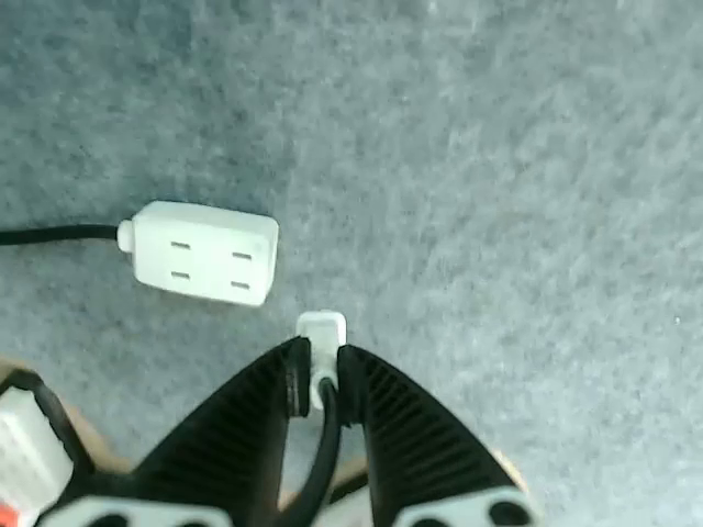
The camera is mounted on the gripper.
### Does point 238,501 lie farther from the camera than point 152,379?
Nope.

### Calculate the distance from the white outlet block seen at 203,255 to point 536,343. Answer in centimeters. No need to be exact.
About 15 cm.

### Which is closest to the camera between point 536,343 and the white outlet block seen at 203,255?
The white outlet block seen at 203,255, by the look of it.

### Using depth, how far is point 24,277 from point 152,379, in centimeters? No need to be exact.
I get 7 cm.

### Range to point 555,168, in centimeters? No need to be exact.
19 cm.

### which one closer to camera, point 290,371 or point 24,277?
It looks like point 290,371 is nearer.

